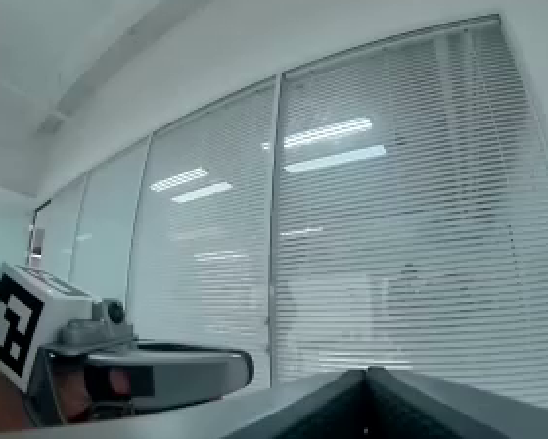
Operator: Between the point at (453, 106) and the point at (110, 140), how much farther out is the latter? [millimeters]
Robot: 1827 mm.
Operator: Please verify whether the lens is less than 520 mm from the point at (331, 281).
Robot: Nope.
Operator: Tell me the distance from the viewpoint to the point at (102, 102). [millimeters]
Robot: 3361 mm.
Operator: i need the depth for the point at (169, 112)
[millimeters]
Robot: 2169 mm.
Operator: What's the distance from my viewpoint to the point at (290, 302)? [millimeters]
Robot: 1168 mm.
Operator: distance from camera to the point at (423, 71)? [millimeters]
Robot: 1069 mm.
